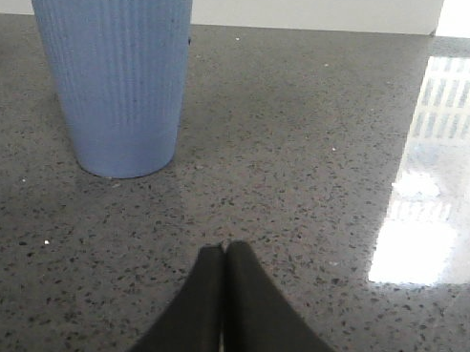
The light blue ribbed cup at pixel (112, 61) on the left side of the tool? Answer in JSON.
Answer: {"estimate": true}
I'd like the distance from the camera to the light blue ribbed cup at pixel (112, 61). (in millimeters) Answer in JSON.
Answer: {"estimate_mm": 214}
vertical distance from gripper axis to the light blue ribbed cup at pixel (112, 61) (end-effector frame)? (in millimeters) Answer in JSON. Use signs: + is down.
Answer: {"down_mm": -34}
